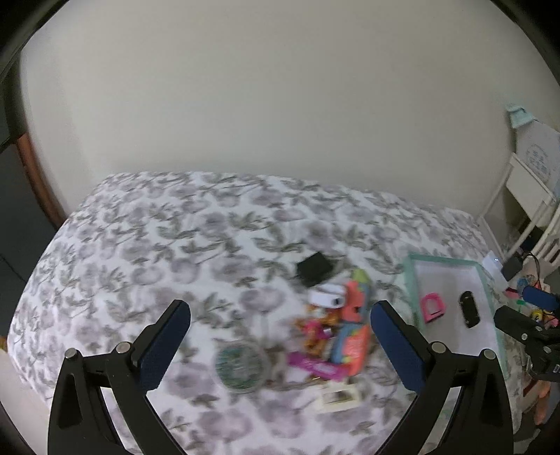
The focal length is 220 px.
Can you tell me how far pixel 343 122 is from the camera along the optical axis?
0.43 metres

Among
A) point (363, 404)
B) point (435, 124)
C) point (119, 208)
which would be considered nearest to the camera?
point (363, 404)

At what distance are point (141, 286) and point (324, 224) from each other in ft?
1.21

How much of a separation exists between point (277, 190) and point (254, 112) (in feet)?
0.66

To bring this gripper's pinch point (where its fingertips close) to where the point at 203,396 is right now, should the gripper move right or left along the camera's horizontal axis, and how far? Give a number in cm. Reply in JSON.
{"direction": "left", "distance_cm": 9.9}

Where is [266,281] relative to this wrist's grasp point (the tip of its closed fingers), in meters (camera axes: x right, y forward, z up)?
(-0.020, 0.212, -0.031)

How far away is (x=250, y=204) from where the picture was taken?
464 millimetres

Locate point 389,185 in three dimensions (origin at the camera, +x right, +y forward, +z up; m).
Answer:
(0.306, 0.526, 0.152)

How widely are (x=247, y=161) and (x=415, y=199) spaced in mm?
494

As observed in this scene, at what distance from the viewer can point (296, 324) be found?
277 millimetres

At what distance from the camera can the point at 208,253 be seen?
373mm

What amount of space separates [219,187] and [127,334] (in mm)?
387

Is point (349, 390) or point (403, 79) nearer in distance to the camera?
point (349, 390)

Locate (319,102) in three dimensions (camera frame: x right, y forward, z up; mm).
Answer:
(91, 410, 315)

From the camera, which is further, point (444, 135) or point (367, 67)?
point (444, 135)

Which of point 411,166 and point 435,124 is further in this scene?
point 411,166

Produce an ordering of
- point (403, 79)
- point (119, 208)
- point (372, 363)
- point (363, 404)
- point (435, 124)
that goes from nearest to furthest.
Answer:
point (363, 404), point (372, 363), point (403, 79), point (435, 124), point (119, 208)

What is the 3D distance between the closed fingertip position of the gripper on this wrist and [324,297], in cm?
16.2

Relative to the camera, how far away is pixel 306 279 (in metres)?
0.32

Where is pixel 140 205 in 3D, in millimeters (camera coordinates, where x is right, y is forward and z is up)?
(-348, 457, 88)

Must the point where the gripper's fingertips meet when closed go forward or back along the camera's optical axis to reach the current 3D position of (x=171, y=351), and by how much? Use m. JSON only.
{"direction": "back", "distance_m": 0.051}

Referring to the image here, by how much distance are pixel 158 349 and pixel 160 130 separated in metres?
0.62

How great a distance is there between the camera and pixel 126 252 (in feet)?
1.18

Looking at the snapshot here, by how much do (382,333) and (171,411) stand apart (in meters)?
0.28

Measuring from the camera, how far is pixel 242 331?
285 millimetres

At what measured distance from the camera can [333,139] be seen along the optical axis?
1.540 ft

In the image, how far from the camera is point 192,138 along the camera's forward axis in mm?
501
